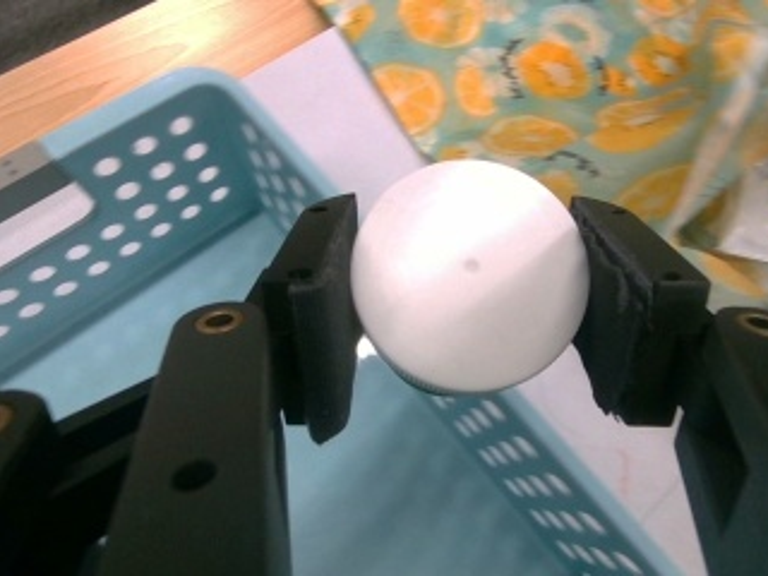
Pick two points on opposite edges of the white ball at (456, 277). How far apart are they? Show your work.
Actual span ≈ 3.7 cm
Opposite edges: (353, 293), (583, 258)
Apparent span = √((583 − 353)² + (293 − 258)²) = 233 px
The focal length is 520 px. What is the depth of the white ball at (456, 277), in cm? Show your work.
Depth = focal length × actual span ÷ apparent span = 520 × 3.7 ÷ 233 = 8.3 cm
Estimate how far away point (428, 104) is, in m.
0.281
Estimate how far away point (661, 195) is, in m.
0.212
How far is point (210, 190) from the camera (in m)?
0.229
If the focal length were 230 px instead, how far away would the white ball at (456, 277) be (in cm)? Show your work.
Depth = focal length × actual span ÷ apparent span = 230 × 3.7 ÷ 233 = 3.7 cm
